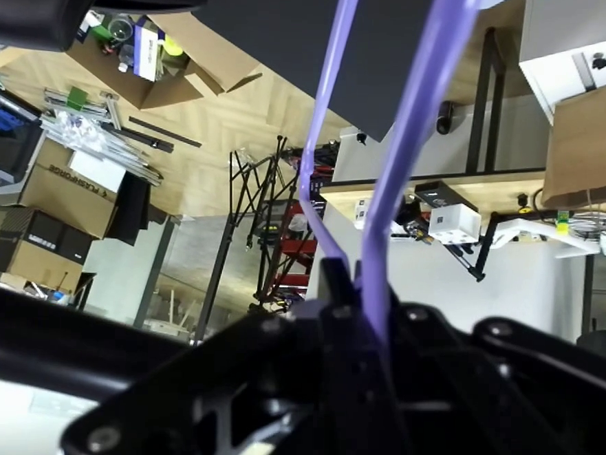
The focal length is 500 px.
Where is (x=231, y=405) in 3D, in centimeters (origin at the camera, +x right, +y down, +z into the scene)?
(-1.5, 3.7, 10.4)

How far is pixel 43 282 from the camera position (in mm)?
3500

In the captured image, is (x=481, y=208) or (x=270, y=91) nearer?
(x=481, y=208)

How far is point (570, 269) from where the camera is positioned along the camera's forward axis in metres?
2.397

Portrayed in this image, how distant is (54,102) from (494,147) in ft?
9.274

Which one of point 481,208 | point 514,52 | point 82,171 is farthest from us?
point 82,171

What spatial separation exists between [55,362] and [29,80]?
144.86 inches

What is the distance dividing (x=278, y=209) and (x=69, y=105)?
1.607 metres

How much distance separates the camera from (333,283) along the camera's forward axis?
151mm

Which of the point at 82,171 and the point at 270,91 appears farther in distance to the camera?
the point at 82,171

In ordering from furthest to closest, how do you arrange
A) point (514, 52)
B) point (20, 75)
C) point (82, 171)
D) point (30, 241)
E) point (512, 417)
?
point (82, 171), point (30, 241), point (20, 75), point (514, 52), point (512, 417)

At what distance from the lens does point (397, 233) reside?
2164 millimetres

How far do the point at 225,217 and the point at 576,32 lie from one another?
12.503ft

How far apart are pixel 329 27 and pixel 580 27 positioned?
2.420 feet

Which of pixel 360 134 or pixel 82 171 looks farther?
pixel 82 171

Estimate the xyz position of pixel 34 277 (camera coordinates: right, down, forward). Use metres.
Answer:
(-1.916, 0.353, 3.445)

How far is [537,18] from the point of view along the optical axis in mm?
1351

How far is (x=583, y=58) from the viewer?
1286 millimetres

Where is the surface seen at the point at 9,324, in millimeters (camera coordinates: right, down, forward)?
(-71, 23, 116)

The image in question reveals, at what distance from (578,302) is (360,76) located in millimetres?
2087

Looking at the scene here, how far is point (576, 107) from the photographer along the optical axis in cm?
140.5

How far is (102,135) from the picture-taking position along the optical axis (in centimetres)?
357.2

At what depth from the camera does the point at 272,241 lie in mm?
3723
